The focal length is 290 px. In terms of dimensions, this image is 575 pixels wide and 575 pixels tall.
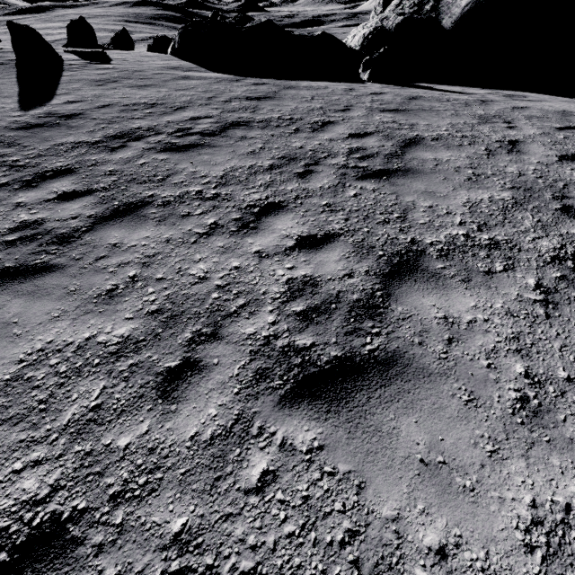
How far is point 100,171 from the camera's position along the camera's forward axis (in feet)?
17.6

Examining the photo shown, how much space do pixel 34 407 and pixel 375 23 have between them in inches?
939

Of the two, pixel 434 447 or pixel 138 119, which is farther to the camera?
pixel 138 119

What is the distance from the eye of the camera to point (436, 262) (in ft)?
11.6

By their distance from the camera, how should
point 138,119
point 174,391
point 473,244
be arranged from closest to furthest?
point 174,391 < point 473,244 < point 138,119

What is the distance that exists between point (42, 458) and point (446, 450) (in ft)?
9.71

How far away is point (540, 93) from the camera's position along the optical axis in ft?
40.7

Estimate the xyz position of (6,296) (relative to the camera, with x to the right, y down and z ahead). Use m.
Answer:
(-3.14, 0.11, 3.21)

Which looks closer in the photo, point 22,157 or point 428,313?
point 428,313

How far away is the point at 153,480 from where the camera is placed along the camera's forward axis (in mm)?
2002

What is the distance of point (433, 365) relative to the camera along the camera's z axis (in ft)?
8.45

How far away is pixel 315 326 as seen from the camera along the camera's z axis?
2.89 metres

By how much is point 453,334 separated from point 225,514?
96.3 inches

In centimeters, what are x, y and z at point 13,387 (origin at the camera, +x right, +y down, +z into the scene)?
(-236, 87, 248)

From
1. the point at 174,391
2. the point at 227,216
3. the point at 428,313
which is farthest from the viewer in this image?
the point at 227,216

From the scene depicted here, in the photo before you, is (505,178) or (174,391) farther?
(505,178)

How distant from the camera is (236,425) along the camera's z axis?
2246mm

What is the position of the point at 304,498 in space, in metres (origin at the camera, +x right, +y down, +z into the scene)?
(0.11, 1.41, 1.92)

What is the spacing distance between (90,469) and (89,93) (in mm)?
11039

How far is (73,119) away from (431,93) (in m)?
10.9

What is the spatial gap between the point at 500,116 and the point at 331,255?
7.94 metres

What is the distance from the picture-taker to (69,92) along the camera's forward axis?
8984mm

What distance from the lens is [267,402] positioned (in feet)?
7.75
